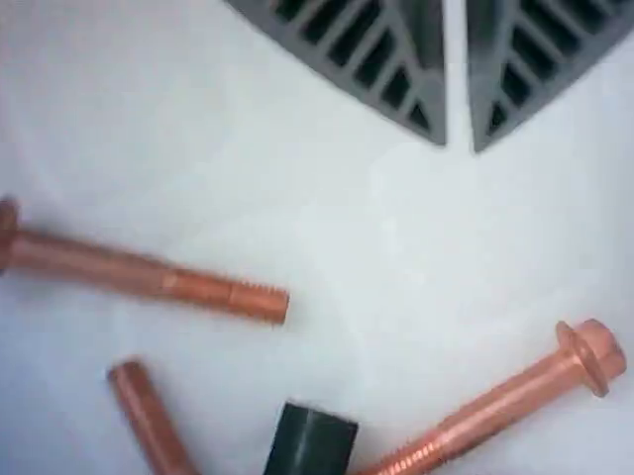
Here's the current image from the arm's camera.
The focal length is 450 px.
The distance from the camera to pixel (633, 248) comes out to 20.9 cm.
